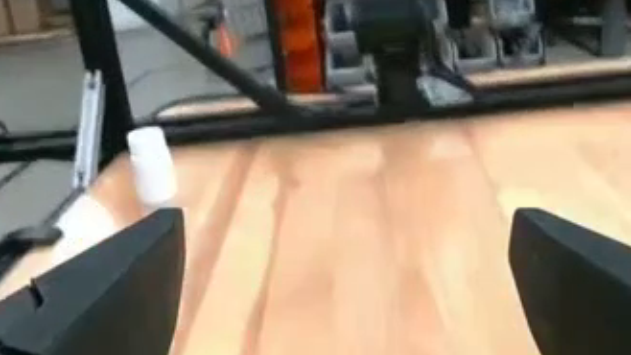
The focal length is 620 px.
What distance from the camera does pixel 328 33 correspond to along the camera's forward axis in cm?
248.1

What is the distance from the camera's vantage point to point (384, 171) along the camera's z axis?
63.8 cm

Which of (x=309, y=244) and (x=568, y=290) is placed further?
(x=309, y=244)

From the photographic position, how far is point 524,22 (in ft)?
7.86

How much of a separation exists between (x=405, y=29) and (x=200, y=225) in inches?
13.29

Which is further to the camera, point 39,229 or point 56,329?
point 39,229

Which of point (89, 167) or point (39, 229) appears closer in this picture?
point (39, 229)

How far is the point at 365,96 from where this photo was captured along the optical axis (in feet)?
2.71

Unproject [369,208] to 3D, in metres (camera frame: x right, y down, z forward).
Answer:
(0.047, 0.026, 0.563)

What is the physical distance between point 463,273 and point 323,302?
102 millimetres

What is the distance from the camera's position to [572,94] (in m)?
0.75

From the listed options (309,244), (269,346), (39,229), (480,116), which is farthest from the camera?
(480,116)

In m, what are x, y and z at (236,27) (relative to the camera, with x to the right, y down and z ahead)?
(-0.387, -0.729, 2.939)

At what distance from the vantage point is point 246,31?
292.8 centimetres

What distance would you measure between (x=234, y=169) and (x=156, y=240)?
1.980ft

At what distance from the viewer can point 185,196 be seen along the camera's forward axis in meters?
0.64

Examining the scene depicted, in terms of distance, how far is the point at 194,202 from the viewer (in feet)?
2.04

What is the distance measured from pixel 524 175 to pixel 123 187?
42.3 centimetres

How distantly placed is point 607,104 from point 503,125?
0.13 m

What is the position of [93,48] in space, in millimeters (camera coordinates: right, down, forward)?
(-275, -158, 735)

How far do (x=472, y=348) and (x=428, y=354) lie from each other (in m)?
0.03

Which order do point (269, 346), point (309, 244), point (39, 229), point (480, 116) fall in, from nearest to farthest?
1. point (269, 346)
2. point (309, 244)
3. point (39, 229)
4. point (480, 116)

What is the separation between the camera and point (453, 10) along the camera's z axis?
2505 mm
